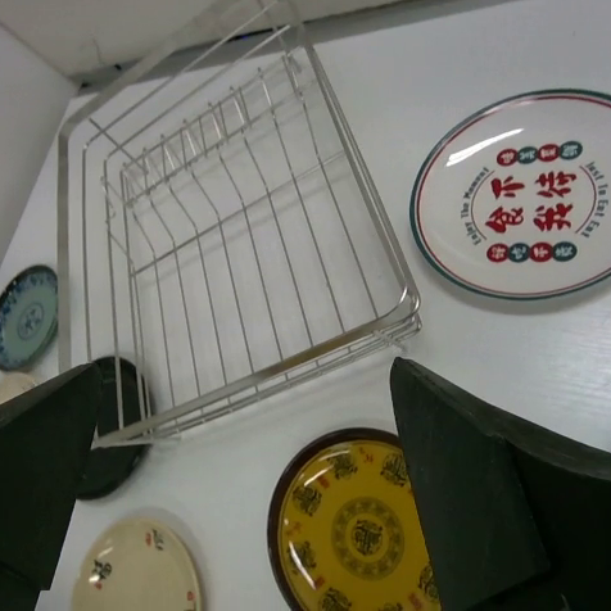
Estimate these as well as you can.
fingertip-to-tan plate near (139, 566) distance = 39 centimetres
